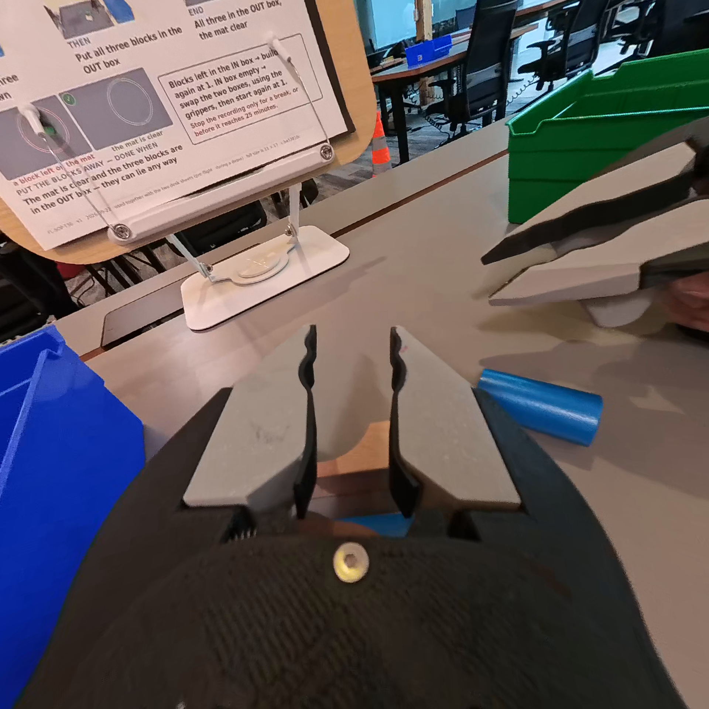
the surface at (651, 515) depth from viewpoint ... 5.6 inches
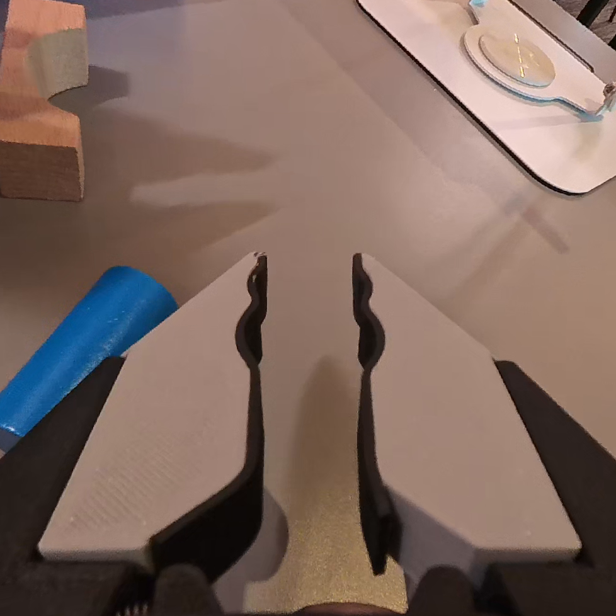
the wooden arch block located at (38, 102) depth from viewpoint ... 7.5 inches
